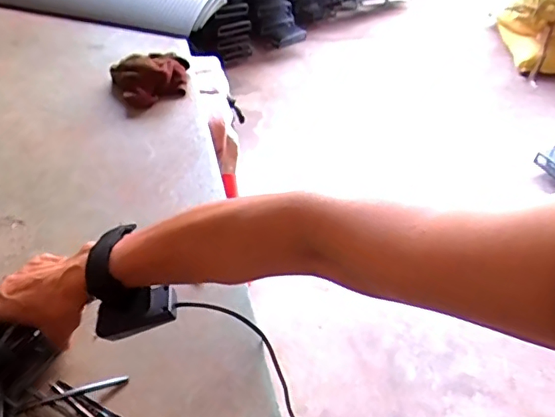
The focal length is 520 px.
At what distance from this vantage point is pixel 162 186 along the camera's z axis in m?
0.68

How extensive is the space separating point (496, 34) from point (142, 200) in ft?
5.50

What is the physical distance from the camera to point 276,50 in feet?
6.12

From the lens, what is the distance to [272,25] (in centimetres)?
180.4

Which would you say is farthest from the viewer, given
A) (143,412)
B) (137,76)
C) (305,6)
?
(305,6)

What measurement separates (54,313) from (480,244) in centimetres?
34.8

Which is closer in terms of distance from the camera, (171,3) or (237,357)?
(237,357)

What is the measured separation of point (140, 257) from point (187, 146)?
1.198 feet

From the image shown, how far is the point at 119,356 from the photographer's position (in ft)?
1.66

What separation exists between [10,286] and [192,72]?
27.83 inches

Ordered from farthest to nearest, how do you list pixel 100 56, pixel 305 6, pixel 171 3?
pixel 305 6 > pixel 171 3 > pixel 100 56

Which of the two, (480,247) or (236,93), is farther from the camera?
(236,93)

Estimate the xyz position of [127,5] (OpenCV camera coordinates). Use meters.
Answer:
(-0.302, -0.409, 1.053)

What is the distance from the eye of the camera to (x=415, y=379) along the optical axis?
1121 millimetres

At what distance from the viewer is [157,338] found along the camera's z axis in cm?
52.1

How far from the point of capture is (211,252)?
382 mm

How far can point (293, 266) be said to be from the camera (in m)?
0.37

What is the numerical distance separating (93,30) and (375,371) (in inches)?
35.19

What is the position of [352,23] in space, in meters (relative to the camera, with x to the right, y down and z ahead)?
(0.291, -0.720, 2.034)

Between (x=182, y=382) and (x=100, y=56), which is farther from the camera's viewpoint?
(x=100, y=56)

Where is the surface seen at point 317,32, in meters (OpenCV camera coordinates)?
(0.144, -0.643, 1.906)

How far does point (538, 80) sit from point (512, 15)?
328 mm

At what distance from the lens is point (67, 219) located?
0.64 meters
